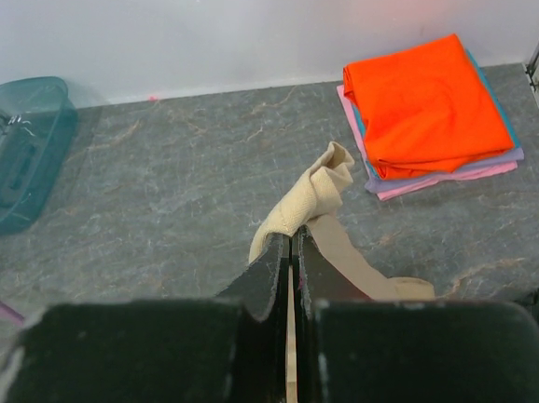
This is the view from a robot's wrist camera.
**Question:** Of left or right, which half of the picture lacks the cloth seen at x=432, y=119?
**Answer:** left

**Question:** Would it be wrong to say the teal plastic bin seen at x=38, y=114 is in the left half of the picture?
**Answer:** no

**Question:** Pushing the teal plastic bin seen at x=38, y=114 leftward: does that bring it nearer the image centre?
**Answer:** no

